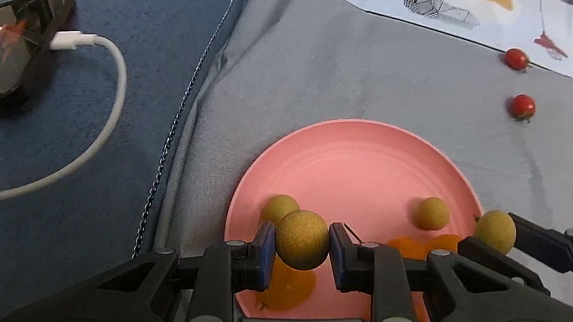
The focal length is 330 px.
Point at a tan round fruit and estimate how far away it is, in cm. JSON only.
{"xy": [301, 232], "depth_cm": 13.2}
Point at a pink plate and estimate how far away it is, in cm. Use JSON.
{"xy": [359, 173], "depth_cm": 26.2}
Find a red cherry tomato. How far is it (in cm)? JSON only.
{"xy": [522, 108], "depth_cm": 31.7}
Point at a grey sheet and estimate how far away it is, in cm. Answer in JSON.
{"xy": [303, 59], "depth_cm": 32.7}
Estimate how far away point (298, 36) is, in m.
0.34
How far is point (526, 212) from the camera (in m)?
0.26
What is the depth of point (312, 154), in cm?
26.2
